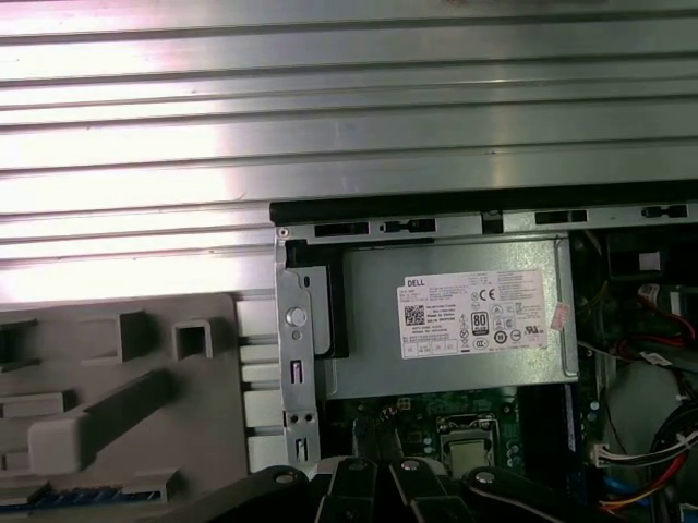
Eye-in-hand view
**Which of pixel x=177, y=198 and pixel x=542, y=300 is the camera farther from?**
Pixel x=177, y=198.

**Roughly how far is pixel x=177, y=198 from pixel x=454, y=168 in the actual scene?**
0.249 meters.

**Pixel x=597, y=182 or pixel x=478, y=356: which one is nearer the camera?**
Pixel x=478, y=356.

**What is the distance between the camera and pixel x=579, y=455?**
0.336 meters.

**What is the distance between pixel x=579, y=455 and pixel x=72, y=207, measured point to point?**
0.474 meters.

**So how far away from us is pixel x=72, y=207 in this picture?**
0.379 meters.

